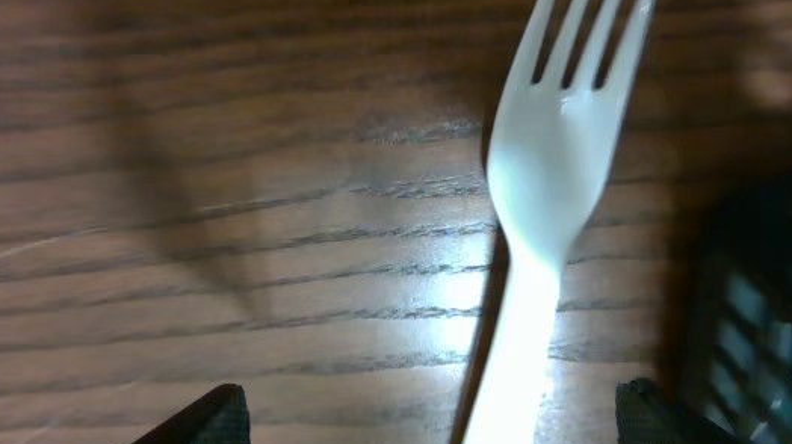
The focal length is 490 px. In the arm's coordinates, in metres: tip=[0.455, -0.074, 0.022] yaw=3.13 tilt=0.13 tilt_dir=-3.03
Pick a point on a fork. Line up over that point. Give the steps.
Fork: at (558, 123)
Where the gripper would land: (431, 315)
Error right in the picture ≈ 0.026 m
Error up in the picture ≈ 0.048 m
Picture right, in the arm's axes = (cos(yaw), sin(yaw)) = (cos(3.13), sin(3.13)) = (-1.000, 0.012)
Picture up, in the arm's axes = (-sin(yaw), cos(yaw)) = (-0.012, -1.000)
Move = error right × picture right + error up × picture up = 0.026 × (-1.000, 0.012) + 0.048 × (-0.012, -1.000) = (-0.027, -0.048) m
Goal = tip + move = (0.455, -0.074) + (-0.027, -0.048) = (0.428, -0.122) m
Distance to move = √((-0.027)² + (-0.048)²) = 0.055 m
Lined up already (within 0.02 m)? 0.055 ≥ 0.02, so no
